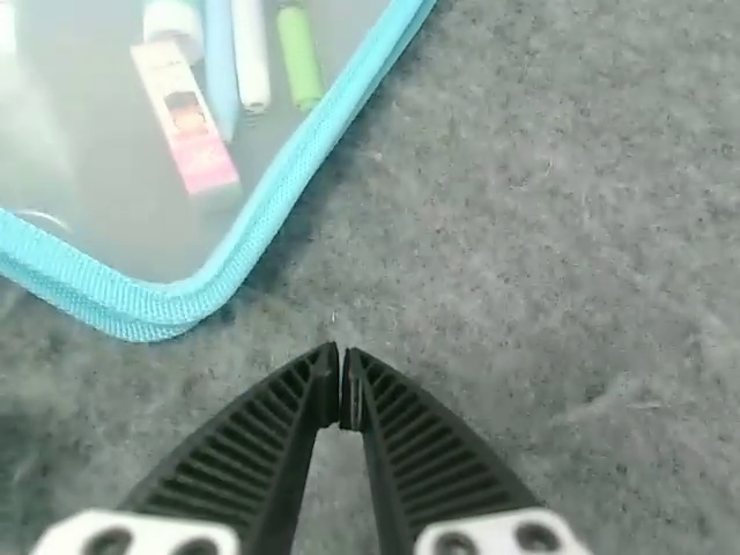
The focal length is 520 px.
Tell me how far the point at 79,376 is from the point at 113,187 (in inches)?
2.46

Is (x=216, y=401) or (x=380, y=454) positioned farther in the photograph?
(x=216, y=401)

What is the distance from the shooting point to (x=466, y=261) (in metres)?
0.190

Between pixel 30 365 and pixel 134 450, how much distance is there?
0.129 ft

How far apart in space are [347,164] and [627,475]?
0.144 metres

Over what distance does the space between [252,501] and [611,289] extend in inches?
6.35

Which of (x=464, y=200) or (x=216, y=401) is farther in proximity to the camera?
(x=464, y=200)

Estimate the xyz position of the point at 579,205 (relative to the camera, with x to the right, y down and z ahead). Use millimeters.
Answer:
(80, -29, 209)

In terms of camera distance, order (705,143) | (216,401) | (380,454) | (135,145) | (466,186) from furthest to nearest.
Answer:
1. (705,143)
2. (466,186)
3. (135,145)
4. (216,401)
5. (380,454)

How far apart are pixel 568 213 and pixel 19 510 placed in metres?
0.204

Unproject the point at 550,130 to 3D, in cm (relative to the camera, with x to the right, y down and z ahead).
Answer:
(7.2, -6.3, 22.2)

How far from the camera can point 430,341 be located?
17.6 centimetres

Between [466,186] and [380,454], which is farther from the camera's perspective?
[466,186]

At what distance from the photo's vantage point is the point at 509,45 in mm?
235

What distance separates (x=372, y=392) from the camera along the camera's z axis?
0.110m

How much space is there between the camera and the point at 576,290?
0.194m

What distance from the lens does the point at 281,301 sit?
0.563 ft

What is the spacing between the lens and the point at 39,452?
144mm

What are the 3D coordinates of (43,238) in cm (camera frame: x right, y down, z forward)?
(-9.0, -1.0, 13.9)

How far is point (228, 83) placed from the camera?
196 millimetres

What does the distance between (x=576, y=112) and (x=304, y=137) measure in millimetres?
125

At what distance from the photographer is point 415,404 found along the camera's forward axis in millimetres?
105

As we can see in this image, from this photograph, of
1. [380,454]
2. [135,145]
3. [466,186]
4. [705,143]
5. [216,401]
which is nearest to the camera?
[380,454]
